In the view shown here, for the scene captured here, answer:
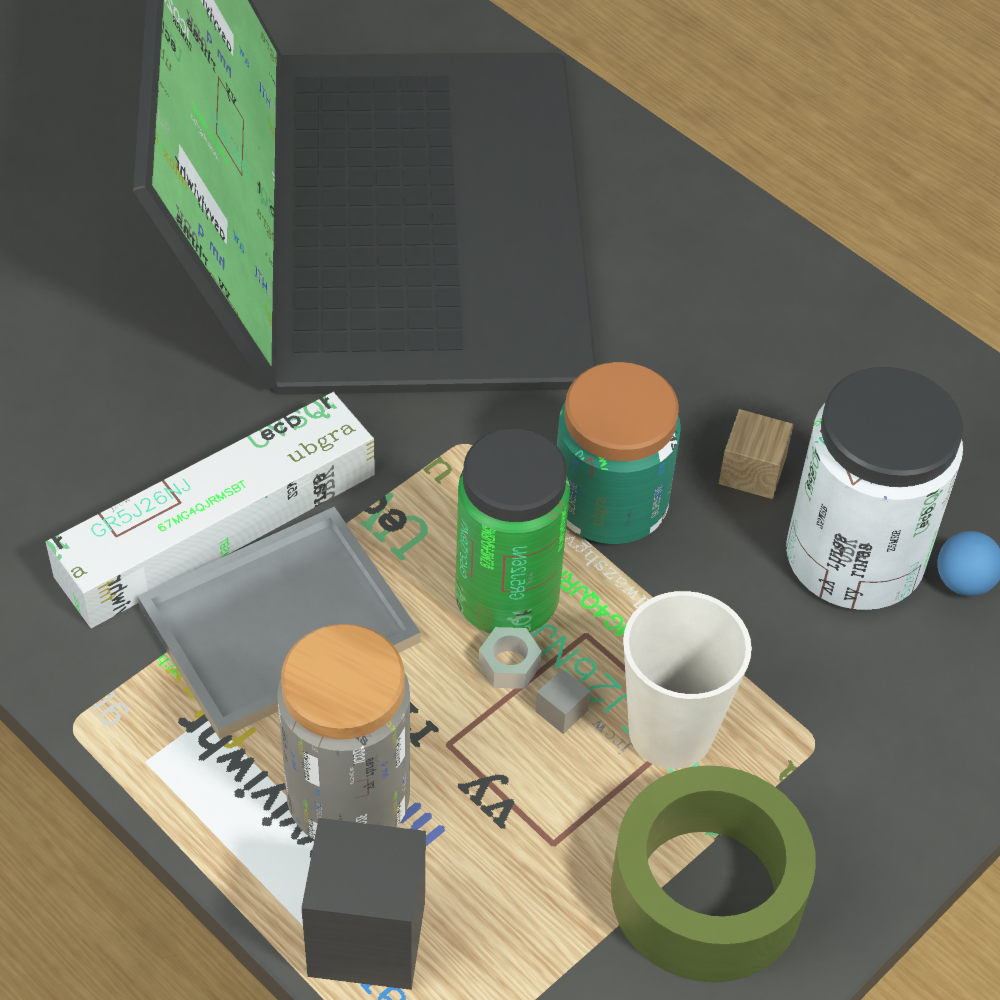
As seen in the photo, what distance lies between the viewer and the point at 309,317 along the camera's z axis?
144.7cm

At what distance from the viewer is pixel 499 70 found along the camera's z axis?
159.8cm

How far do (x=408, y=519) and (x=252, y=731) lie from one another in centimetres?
17.8

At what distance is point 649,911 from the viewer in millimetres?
1157

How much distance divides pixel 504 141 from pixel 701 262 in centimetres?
17.1

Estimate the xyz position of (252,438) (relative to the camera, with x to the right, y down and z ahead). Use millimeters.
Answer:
(-154, -38, 1351)

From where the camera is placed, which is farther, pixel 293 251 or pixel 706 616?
pixel 293 251

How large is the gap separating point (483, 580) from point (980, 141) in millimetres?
1740

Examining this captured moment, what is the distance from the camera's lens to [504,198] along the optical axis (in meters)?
1.520

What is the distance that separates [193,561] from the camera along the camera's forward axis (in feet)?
4.353

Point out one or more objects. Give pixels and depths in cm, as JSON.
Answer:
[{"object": "ball", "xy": [969, 563], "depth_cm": 131.6}, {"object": "jar", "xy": [345, 728], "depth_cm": 112.2}]

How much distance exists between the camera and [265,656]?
4.259 feet

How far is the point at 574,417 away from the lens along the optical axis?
129.2cm

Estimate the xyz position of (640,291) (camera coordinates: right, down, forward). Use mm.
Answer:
(96, -142, 1488)

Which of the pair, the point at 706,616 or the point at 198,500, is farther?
the point at 198,500

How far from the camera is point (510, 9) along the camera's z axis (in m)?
2.932

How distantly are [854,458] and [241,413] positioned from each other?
412mm

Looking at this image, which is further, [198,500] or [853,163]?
[853,163]
